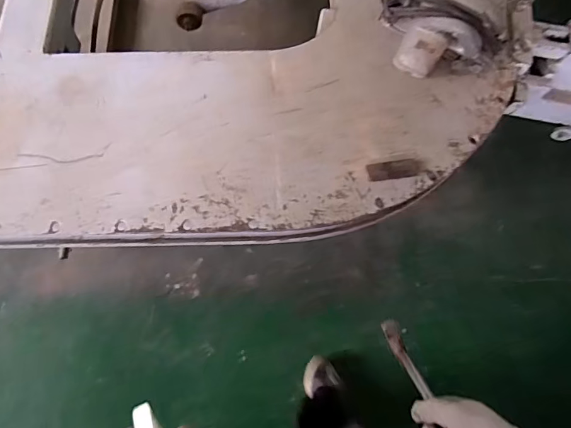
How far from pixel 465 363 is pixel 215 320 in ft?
2.562

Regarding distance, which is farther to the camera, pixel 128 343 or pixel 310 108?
pixel 128 343

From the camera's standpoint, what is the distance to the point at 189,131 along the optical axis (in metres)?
1.007

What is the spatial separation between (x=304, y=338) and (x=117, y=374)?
0.613 m

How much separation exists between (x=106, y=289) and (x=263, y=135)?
808mm

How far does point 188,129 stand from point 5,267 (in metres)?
0.888

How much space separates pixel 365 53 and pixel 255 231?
1.828 ft

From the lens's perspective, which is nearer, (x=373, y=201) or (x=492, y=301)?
(x=373, y=201)

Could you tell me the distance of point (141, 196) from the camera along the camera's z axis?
95.7 centimetres

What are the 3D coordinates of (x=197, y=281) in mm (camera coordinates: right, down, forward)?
(-302, 223, 1415)

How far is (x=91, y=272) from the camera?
4.604 ft

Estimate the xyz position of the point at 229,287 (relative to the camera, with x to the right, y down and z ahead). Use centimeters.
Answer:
(-19.7, 24.4, 142.5)

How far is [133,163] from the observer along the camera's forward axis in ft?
3.206

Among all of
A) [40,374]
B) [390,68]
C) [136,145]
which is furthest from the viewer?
[40,374]

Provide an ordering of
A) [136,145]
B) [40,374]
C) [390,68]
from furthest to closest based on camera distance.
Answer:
[40,374] > [390,68] > [136,145]

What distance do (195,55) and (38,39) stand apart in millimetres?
440

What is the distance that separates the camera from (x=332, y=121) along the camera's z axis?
1.048 meters

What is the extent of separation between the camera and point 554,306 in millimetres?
1346

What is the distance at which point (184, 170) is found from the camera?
3.215 feet

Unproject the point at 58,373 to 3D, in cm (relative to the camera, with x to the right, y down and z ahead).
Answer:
(-74.5, 51.9, 135.4)

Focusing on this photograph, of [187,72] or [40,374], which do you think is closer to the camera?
[187,72]

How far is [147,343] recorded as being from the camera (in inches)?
54.02

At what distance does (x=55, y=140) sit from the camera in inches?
38.40
